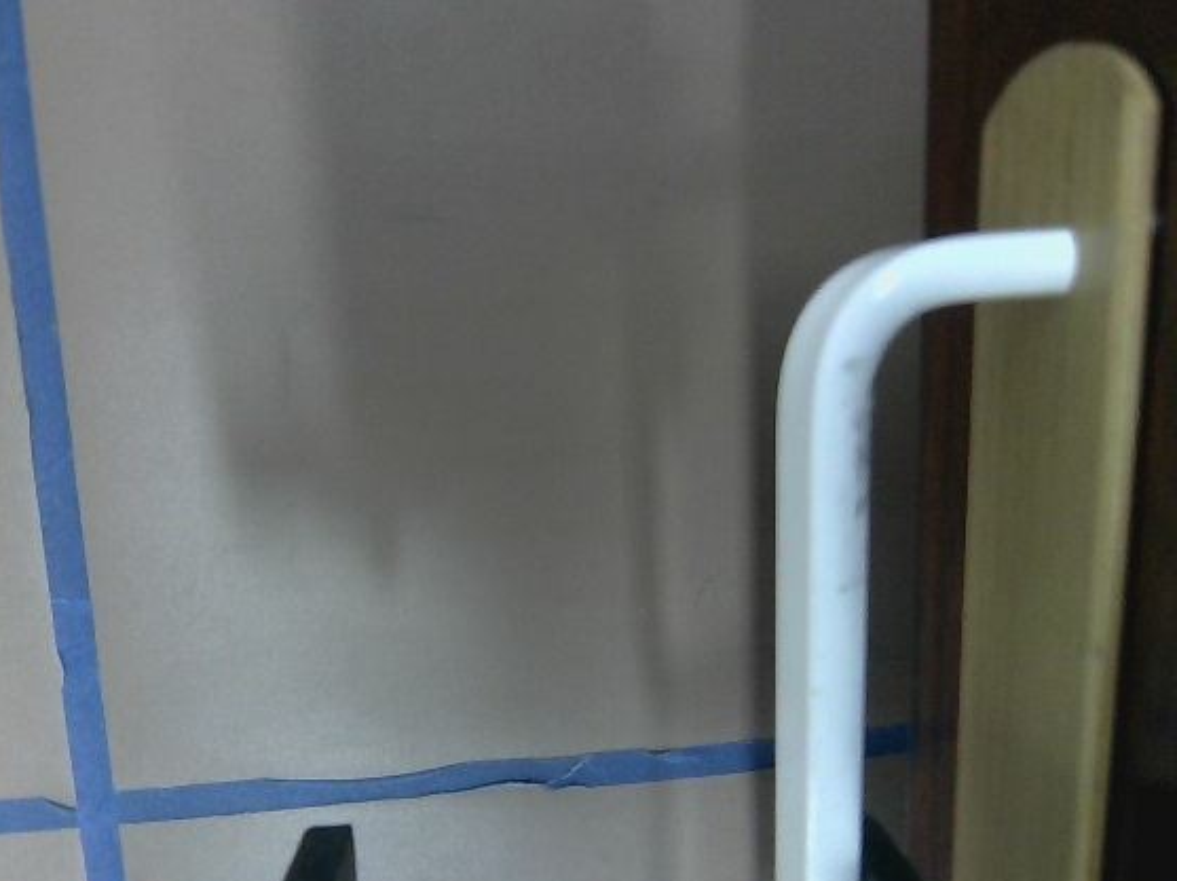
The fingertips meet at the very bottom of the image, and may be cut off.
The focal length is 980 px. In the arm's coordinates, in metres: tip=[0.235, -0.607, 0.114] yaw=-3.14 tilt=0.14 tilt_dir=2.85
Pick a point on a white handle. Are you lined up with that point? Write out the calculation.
White handle: pixel (818, 636)
Where the gripper would land: (495, 652)
Offset right in the image ≈ 0.022 m
Offset up in the image ≈ 0.048 m
Image right, in the arm's axes = (cos(yaw), sin(yaw)) = (cos(-3.14), sin(-3.14)) = (-1.000, -0.002)
Image up, in the arm's axes = (-sin(yaw), cos(yaw)) = (0.002, -1.000)
Move = offset right · image right + offset up · image up = 0.022 · (-1.000, -0.002) + 0.048 · (0.002, -1.000) = (-0.022, -0.048) m
Goal = tip + move = (0.235, -0.607) + (-0.022, -0.048) = (0.213, -0.655) m
Distance to move = √((-0.022)² + (-0.048)²) = 0.053 m
Lined up (within 0.02 m)? 0.053 ≥ 0.02, so no
